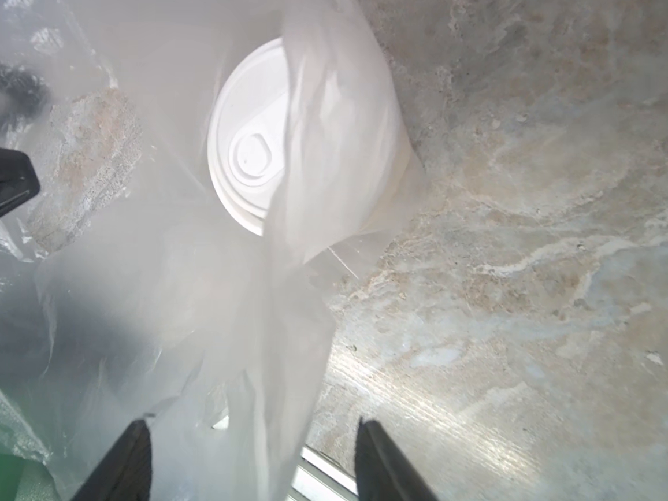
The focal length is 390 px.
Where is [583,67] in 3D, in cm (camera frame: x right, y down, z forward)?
(17.1, -12.2, 30.5)

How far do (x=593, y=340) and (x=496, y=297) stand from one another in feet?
0.205

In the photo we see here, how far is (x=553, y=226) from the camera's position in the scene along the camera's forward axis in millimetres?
315

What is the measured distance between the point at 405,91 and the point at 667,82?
163mm

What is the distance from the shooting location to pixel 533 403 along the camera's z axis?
1.066 feet

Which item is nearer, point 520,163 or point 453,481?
point 520,163

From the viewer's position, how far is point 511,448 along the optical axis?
0.331 m

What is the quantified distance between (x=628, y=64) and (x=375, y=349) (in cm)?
26.2

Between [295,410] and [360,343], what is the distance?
0.085 meters

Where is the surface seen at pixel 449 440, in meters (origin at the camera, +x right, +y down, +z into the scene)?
(0.086, 0.139, 0.341)

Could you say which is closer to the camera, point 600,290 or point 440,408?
point 600,290

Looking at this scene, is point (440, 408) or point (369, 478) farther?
point (440, 408)

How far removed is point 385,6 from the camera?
332 mm

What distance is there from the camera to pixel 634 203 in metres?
0.303

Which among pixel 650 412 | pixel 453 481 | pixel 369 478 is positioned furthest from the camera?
pixel 453 481

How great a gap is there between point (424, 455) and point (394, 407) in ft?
0.128

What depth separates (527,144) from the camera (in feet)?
1.035

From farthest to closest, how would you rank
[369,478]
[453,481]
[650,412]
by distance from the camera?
[453,481]
[650,412]
[369,478]

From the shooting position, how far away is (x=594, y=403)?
316 mm

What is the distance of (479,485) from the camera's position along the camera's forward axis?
338 mm

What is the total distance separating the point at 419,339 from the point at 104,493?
297 millimetres

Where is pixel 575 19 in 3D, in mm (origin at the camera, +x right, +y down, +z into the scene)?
(167, -155, 303)

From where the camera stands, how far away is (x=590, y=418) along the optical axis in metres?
0.317
